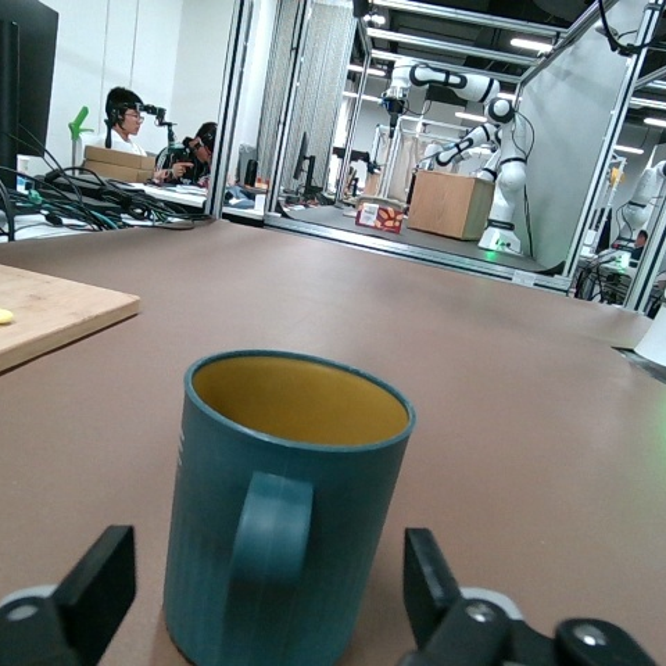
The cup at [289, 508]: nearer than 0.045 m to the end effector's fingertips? Yes.
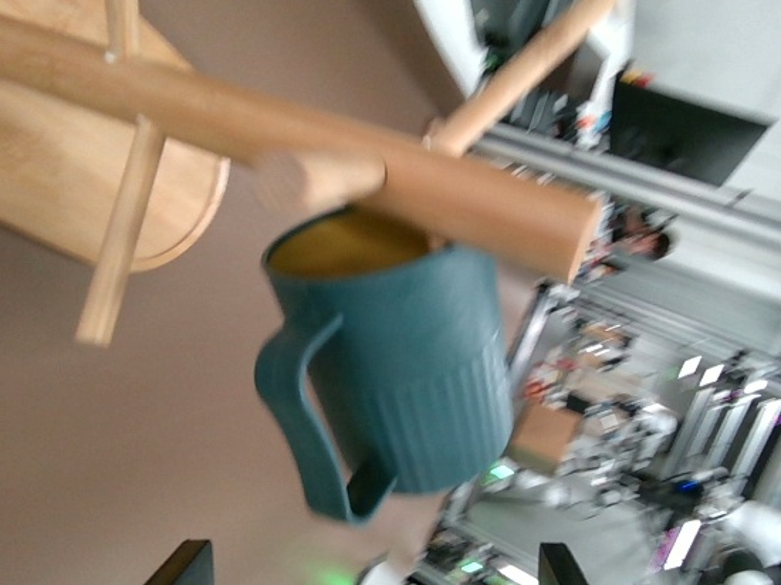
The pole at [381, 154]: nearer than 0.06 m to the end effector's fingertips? No.
